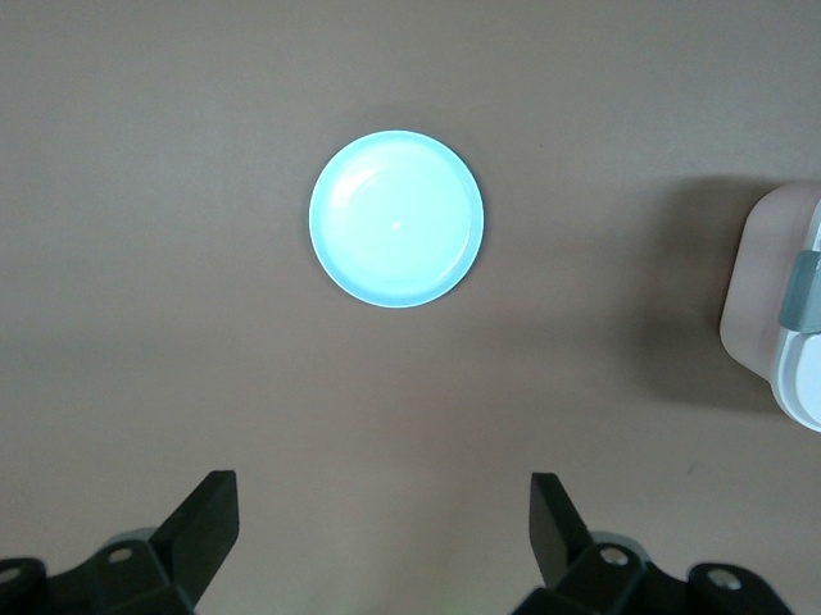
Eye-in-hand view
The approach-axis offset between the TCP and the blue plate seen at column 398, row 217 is 0.386 meters.
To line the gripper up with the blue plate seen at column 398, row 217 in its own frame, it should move 0.008 meters left and 0.132 meters up.
